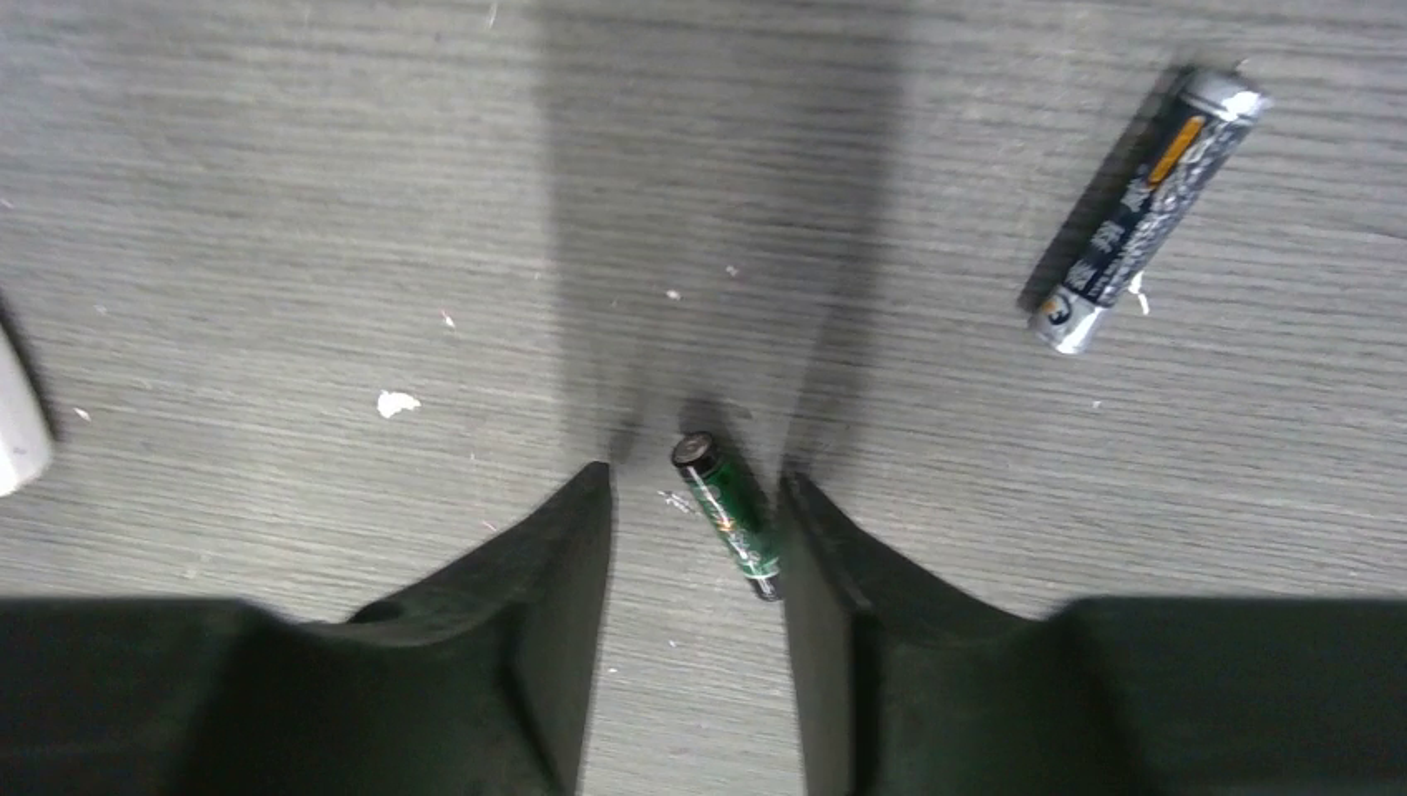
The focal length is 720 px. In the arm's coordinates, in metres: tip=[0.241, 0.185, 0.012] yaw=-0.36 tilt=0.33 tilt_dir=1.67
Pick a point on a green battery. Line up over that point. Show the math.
Green battery: pixel (720, 485)
Going straight down, the gripper lands at: (692, 481)
Gap right in the image ≈ 0.006 m
Gap up in the image ≈ 0.002 m
Image right, in the arm's axes = (cos(yaw), sin(yaw)) = (cos(-0.36), sin(-0.36)) = (0.936, -0.352)
Image up, in the arm's axes = (-sin(yaw), cos(yaw)) = (0.352, 0.936)
Move = gap right × image right + gap up × image up = 0.006 × (0.936, -0.352) + 0.002 × (0.352, 0.936) = (0.006, 0.000) m
New position = tip + move = (0.241, 0.185) + (0.006, 0.000) = (0.247, 0.185) m
Distance to move = √(0.006² + 0.000²) = 0.006 m
Lined up already (within 0.02 m)? 0.006 < 0.02, so yes
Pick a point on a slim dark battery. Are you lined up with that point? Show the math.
Slim dark battery: pixel (1213, 108)
Going straight down, the gripper lands at: (692, 481)
Gap right in the image ≈ 0.071 m
Gap up in the image ≈ 0.077 m
Image right, in the arm's axes = (cos(yaw), sin(yaw)) = (cos(-0.36), sin(-0.36)) = (0.936, -0.352)
Image up, in the arm's axes = (-sin(yaw), cos(yaw)) = (0.352, 0.936)
Move = gap right × image right + gap up × image up = 0.071 × (0.936, -0.352) + 0.077 × (0.352, 0.936) = (0.094, 0.047) m
New position = tip + move = (0.241, 0.185) + (0.094, 0.047) = (0.335, 0.232) m
Distance to move = √(0.094² + 0.047²) = 0.105 m
Lined up (within 0.02 m)? 0.105 ≥ 0.02, so no
